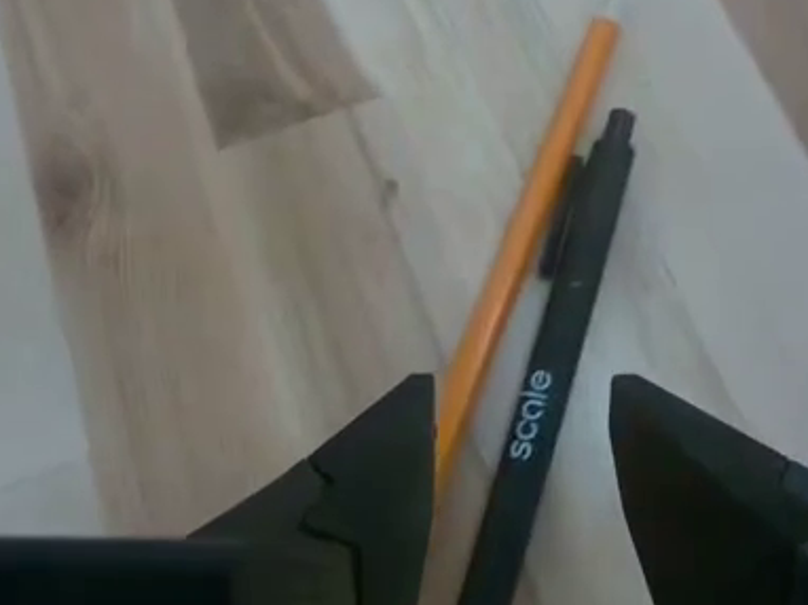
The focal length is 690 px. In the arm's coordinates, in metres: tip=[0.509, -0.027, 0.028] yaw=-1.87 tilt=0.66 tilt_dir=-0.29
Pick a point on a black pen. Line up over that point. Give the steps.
Black pen: pixel (538, 426)
Spot straight below the gripper: (514, 420)
Offset right in the image ≈ 0.004 m
Offset up in the image ≈ -0.001 m
Image right, in the arm's axes = (cos(yaw), sin(yaw)) = (cos(-1.87), sin(-1.87)) = (-0.295, -0.956)
Image up, in the arm's axes = (-sin(yaw), cos(yaw)) = (0.956, -0.295)
Move = offset right · image right + offset up · image up = 0.004 · (-0.295, -0.956) + (-0.001) · (0.956, -0.295) = (-0.002, -0.004) m
Goal = tip + move = (0.509, -0.027) + (-0.002, -0.004) = (0.507, -0.031) m
Distance to move = √((-0.002)² + (-0.004)²) = 0.004 m
Lined up before moving (within 0.02 m)? 0.004 < 0.02, so yes
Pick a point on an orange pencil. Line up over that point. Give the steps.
Orange pencil: pixel (521, 235)
Spot straight below the gripper: (514, 420)
Offset right in the image ≈ 0.003 m
Offset up in the image ≈ 0.041 m
Image right, in the arm's axes = (cos(yaw), sin(yaw)) = (cos(-1.87), sin(-1.87)) = (-0.295, -0.956)
Image up, in the arm's axes = (-sin(yaw), cos(yaw)) = (0.956, -0.295)
Move = offset right · image right + offset up · image up = 0.003 · (-0.295, -0.956) + 0.041 · (0.956, -0.295) = (0.038, -0.015) m
Goal = tip + move = (0.509, -0.027) + (0.038, -0.015) = (0.547, -0.042) m
Distance to move = √(0.038² + (-0.015)²) = 0.041 m
Lined up before moving (within 0.02 m)? 0.041 ≥ 0.02, so no
